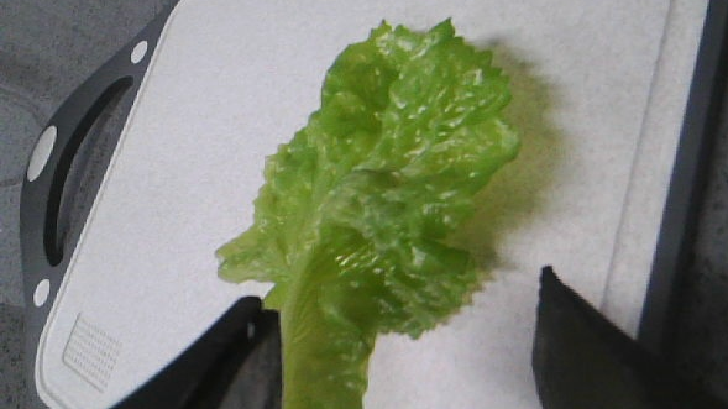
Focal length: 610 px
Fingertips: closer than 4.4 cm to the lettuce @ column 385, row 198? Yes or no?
no
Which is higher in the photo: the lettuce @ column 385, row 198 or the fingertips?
the lettuce @ column 385, row 198
